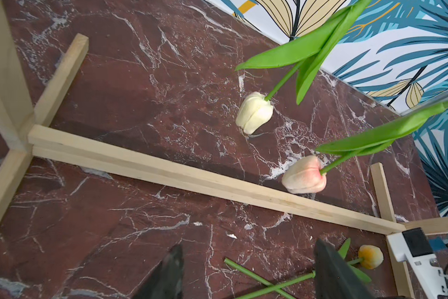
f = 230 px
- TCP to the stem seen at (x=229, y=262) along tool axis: 0.12 m
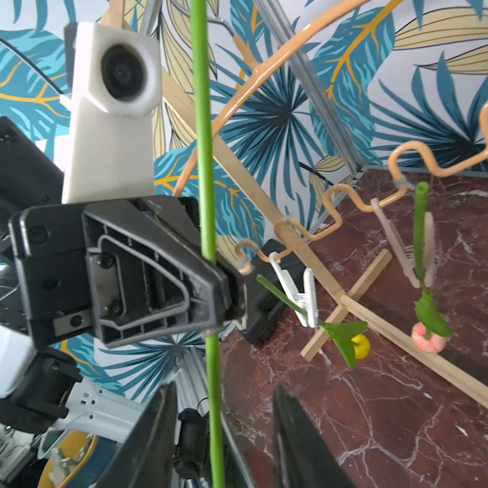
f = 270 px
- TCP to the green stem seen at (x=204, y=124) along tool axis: 0.03 m
